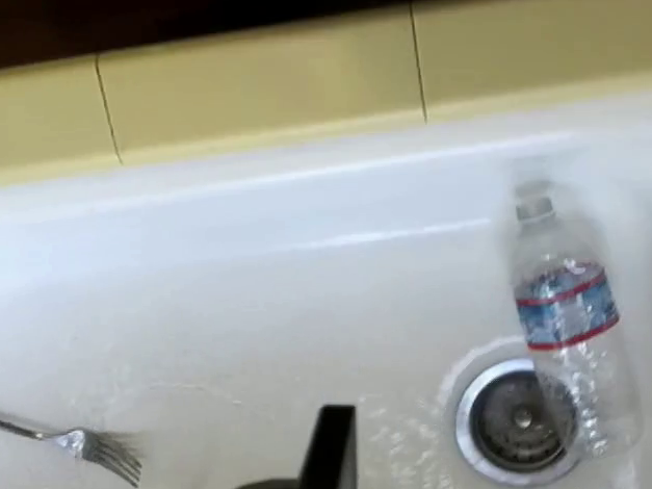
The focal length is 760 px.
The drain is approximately 93 millimeters in width.
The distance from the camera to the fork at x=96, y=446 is 628 millimeters.
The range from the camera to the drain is 615 millimeters.
